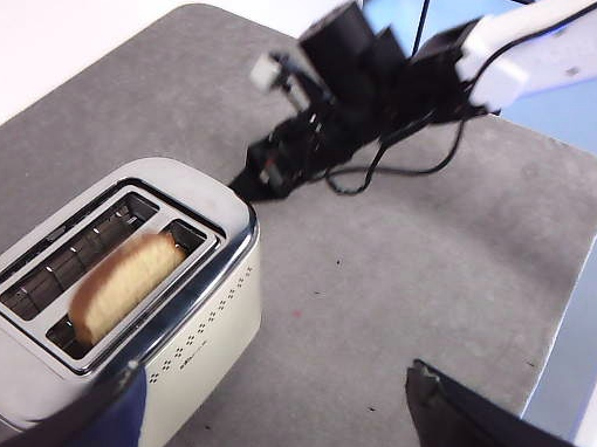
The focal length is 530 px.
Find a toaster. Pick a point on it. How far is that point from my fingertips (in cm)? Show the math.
Where the fingertips would meet: pixel (277, 379), depth ≈ 13.3 cm
Toaster: pixel (5, 342), depth ≈ 38.0 cm
Ahead = object depth − fingertip depth = 38.0 − 13.3 = 24.7 cm
Right of the fingertips ≈ -19.4 cm
Down from the fingertips ≈ 2.3 cm
Total distance = √(ahead² + right² + down²) = √(24.7² + (-19.4)² + 2.3²) = 31.5 cm
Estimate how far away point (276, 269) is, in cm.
64.0
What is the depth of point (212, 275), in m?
0.416
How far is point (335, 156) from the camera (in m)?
0.599
